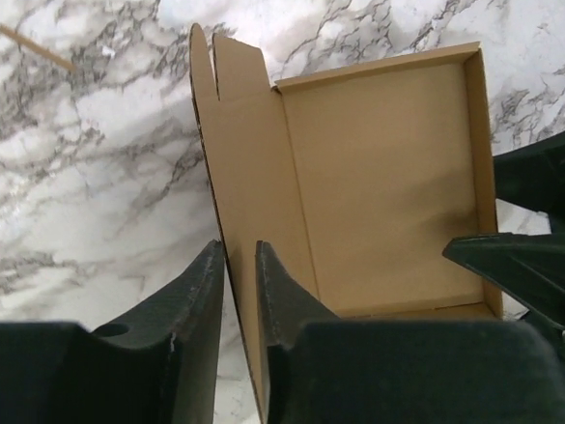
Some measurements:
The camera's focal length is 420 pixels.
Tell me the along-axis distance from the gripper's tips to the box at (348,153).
It's 14.5 centimetres.
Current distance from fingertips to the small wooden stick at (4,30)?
Estimated at 22.7 centimetres.
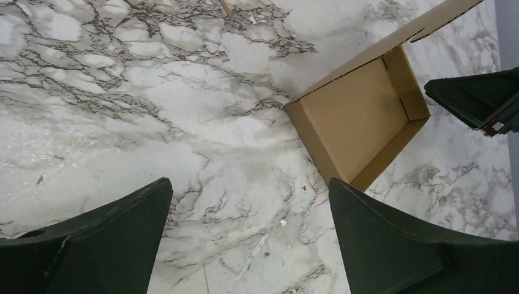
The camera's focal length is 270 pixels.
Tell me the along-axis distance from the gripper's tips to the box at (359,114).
It's 18.2 centimetres.
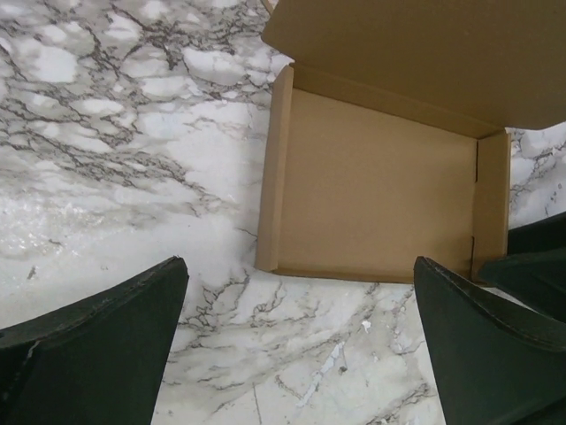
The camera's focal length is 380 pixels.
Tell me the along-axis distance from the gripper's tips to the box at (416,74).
It's 14.7 centimetres.
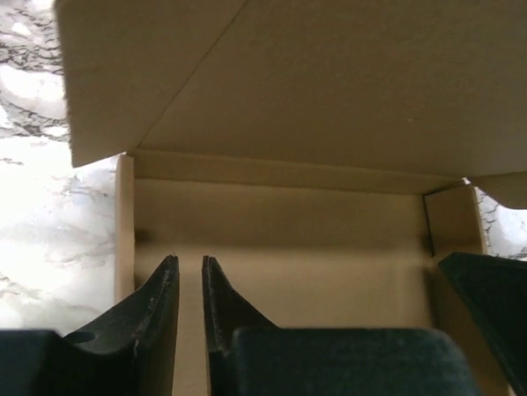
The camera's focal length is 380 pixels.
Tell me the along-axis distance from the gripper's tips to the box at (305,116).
It's 3.0 centimetres.
